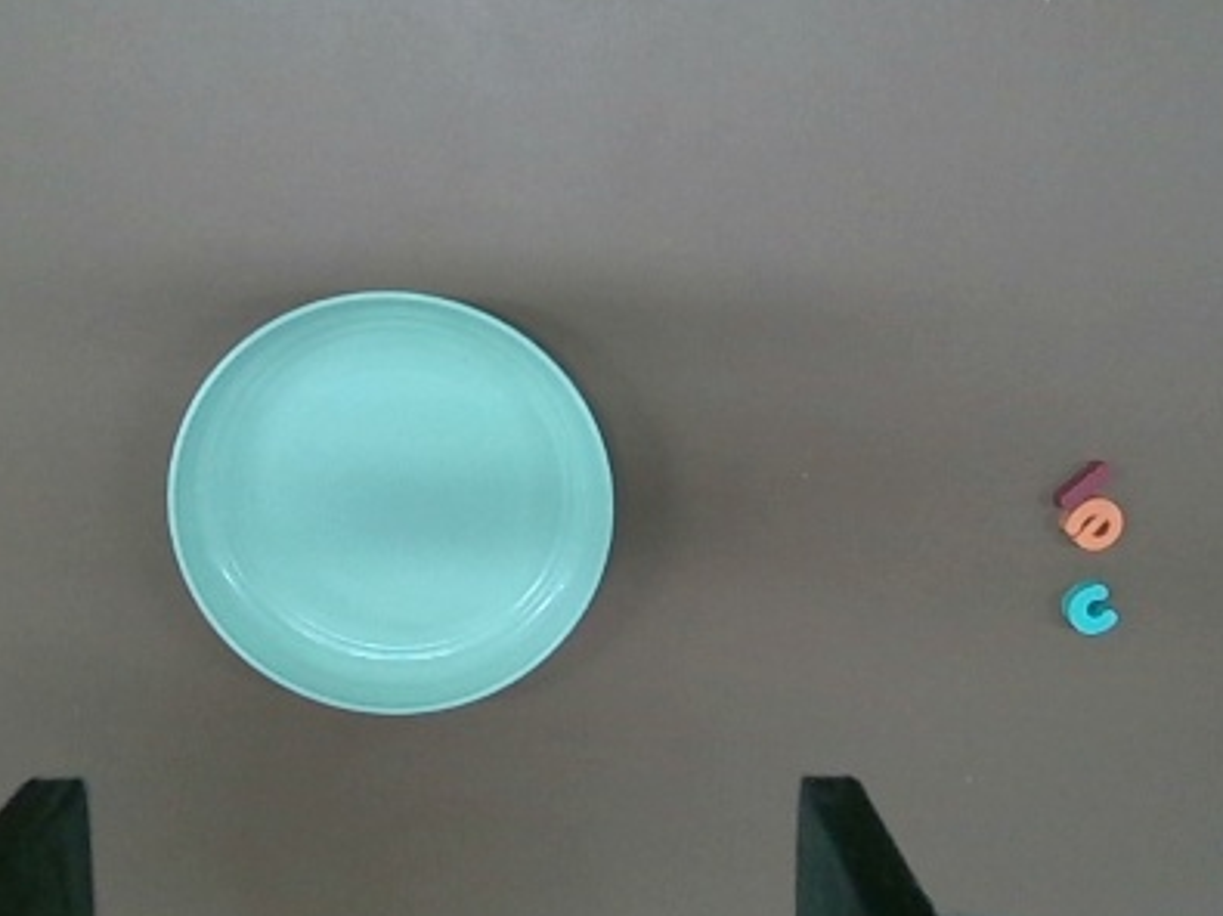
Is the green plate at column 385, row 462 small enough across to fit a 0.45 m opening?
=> yes
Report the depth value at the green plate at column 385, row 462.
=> Along the camera's viewing axis, the green plate at column 385, row 462 is 548 mm out.
